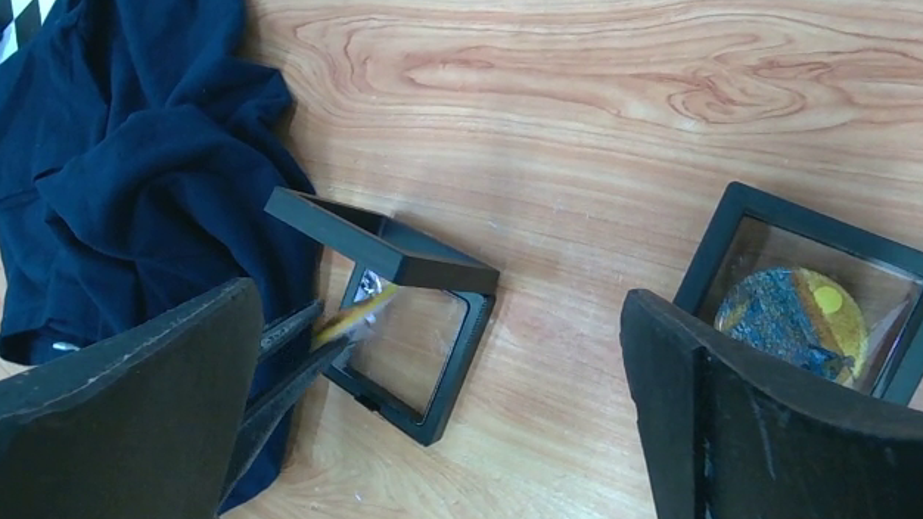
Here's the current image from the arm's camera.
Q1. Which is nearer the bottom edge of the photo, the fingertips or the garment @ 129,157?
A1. The fingertips are closer to the bottom edge than the garment @ 129,157.

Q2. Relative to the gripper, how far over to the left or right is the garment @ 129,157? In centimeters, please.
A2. For the garment @ 129,157: 13.7cm to the left.

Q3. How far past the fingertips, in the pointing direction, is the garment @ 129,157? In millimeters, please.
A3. The garment @ 129,157: 109mm.

